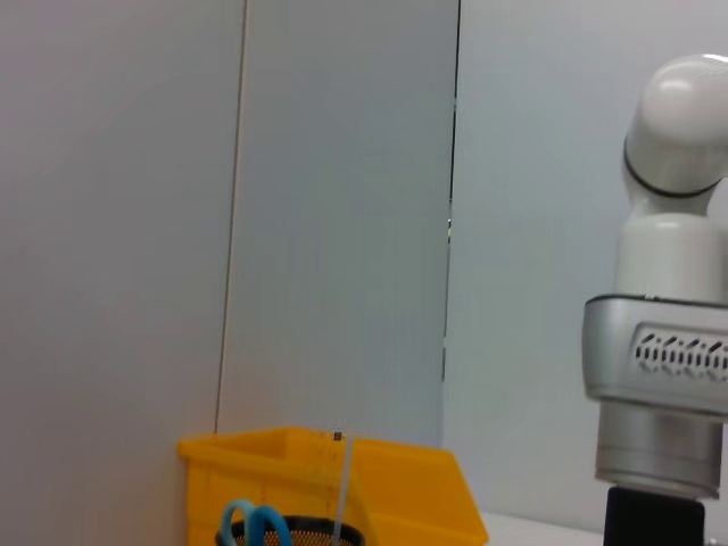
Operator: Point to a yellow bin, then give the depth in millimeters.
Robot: column 387, row 484, 601 mm
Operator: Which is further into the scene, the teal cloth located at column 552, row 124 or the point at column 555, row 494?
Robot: not in the image
